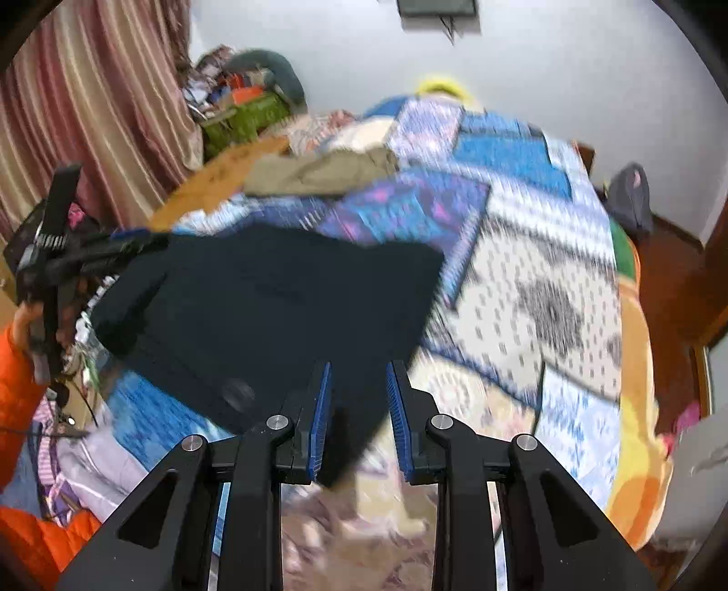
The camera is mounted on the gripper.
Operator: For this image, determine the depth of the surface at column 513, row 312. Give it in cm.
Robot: 23.5 centimetres.
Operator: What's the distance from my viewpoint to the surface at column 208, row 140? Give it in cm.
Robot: Somewhere near 142.0 centimetres.
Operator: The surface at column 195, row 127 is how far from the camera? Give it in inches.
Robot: I'd estimate 52.7 inches.
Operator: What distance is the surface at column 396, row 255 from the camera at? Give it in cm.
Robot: Maybe 25.1 centimetres.
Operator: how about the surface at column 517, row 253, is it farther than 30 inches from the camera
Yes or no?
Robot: No.
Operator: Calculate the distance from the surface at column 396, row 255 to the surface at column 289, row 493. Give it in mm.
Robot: Looks like 207 millimetres.
